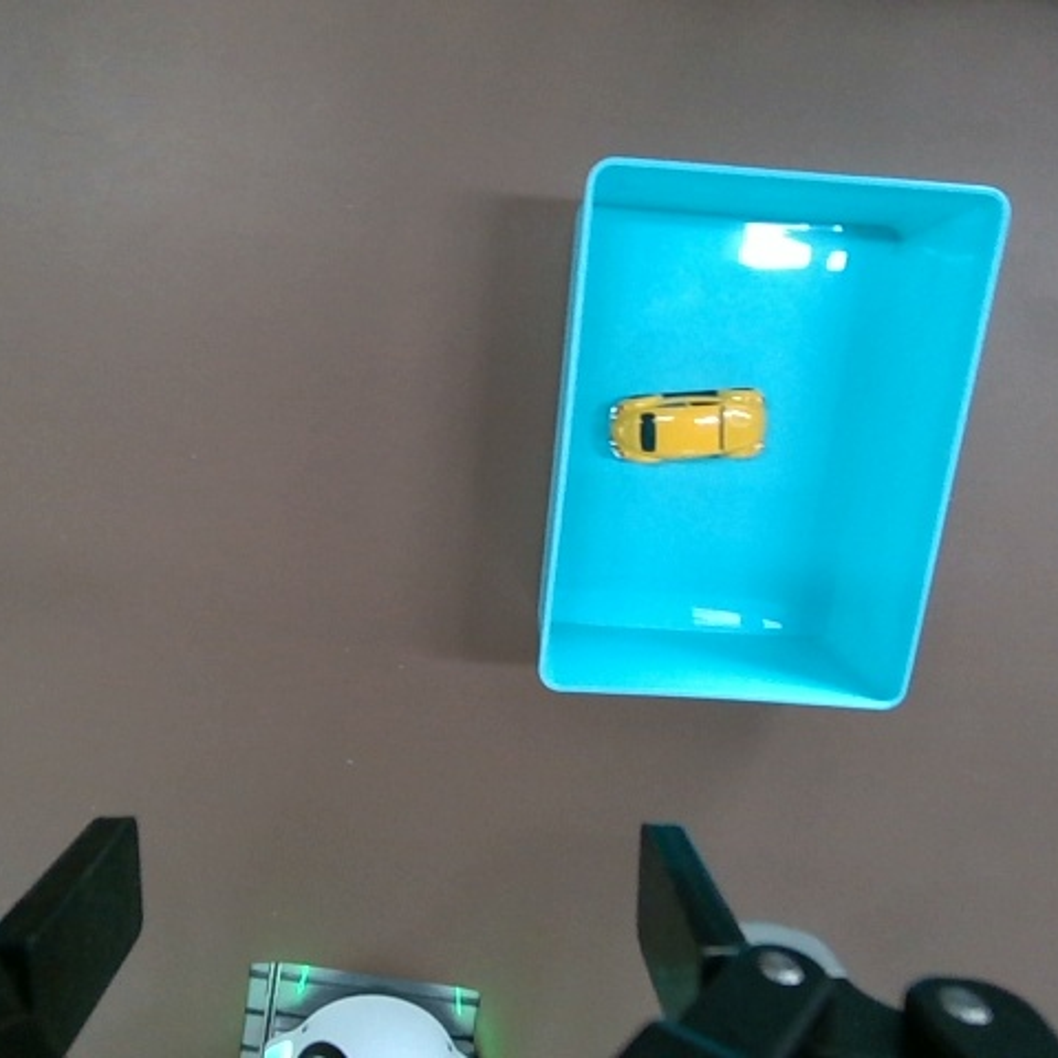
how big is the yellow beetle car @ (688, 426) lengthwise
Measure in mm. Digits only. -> 105
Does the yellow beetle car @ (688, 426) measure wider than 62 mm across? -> no
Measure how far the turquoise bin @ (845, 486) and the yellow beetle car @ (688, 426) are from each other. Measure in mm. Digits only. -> 133
